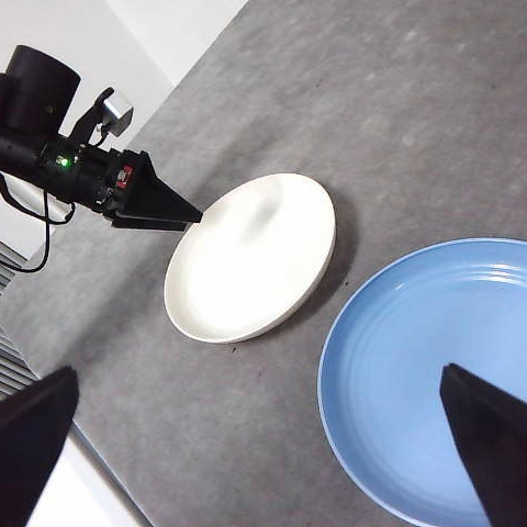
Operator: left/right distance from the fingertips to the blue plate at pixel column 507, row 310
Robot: right: 170 mm
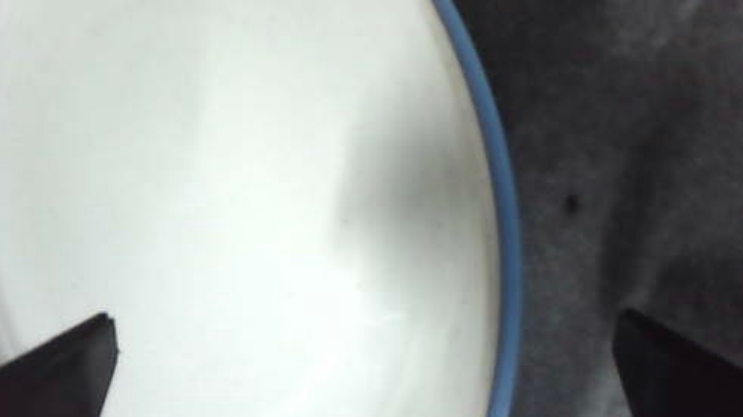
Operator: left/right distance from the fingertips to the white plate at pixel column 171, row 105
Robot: left: 53 mm
